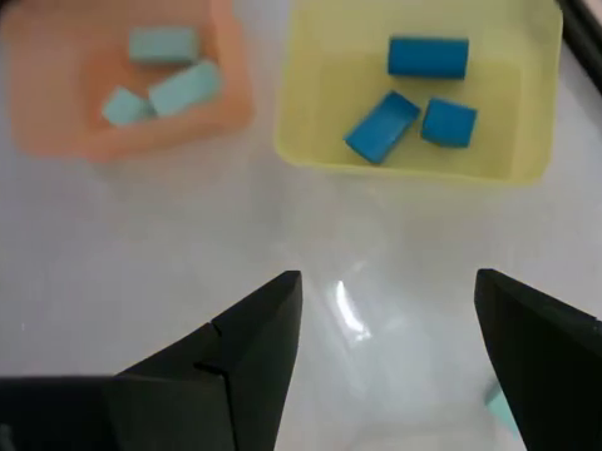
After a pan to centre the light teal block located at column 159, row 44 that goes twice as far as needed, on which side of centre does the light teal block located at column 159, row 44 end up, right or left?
right
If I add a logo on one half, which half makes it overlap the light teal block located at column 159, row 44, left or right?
left
